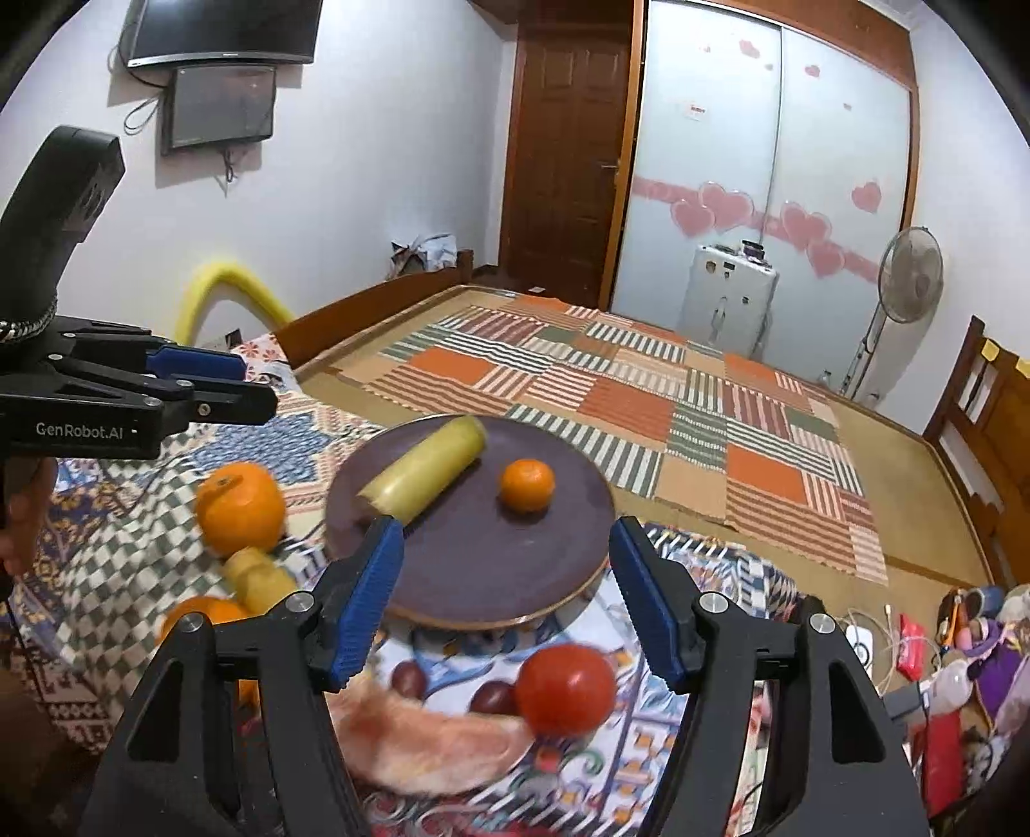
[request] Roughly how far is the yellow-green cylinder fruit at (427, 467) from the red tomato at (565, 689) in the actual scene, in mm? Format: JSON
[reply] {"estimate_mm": 161}
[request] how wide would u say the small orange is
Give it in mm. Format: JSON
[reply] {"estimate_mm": 37}
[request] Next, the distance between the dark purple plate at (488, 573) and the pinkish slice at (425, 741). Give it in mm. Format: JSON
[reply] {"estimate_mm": 113}
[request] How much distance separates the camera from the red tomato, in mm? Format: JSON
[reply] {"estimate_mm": 141}
